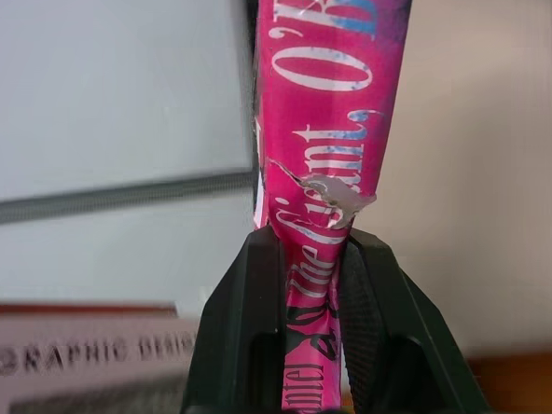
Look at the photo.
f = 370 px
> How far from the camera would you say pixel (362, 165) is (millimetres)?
The depth is 71 millimetres.
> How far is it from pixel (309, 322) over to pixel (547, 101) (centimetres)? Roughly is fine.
I'd say 29 centimetres.
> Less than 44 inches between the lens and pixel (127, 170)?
Yes.
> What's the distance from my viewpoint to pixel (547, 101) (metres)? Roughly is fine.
I'd say 0.28 metres.
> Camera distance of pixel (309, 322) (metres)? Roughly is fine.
It's 0.10 metres away.
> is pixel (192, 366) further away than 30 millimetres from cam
Yes.
